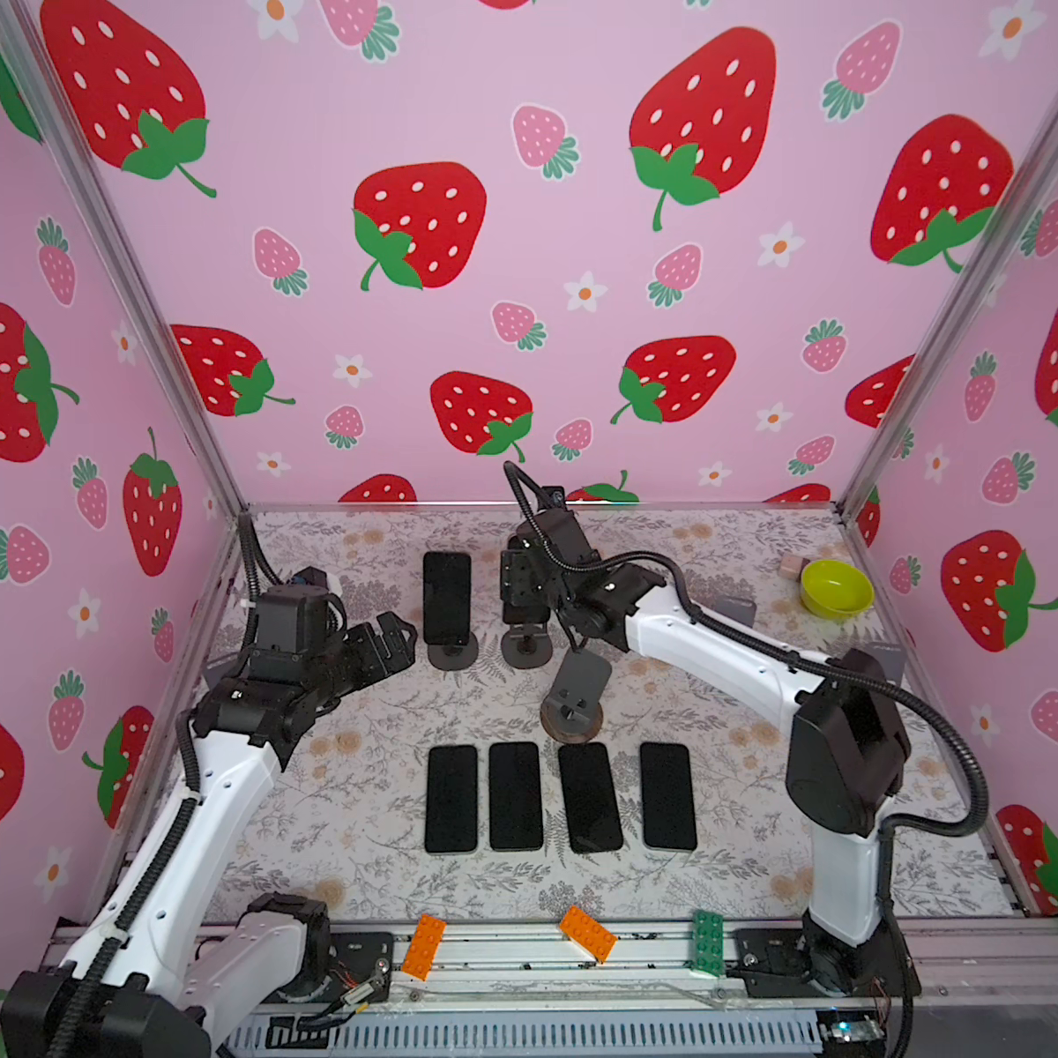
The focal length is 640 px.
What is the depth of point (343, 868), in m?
0.830
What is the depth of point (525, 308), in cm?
97.3
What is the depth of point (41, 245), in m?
0.761
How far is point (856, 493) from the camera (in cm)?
122.9
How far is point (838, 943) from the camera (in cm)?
64.3
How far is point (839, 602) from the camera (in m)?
1.072
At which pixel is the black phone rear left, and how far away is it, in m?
(448, 577), 0.955 m
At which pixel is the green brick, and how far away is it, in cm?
(711, 927), 76.8 cm
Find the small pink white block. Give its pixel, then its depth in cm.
(790, 564), 112.2 cm
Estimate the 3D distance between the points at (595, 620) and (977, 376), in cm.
74.7
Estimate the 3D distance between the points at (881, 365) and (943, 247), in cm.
18.7
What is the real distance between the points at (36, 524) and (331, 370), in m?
0.483
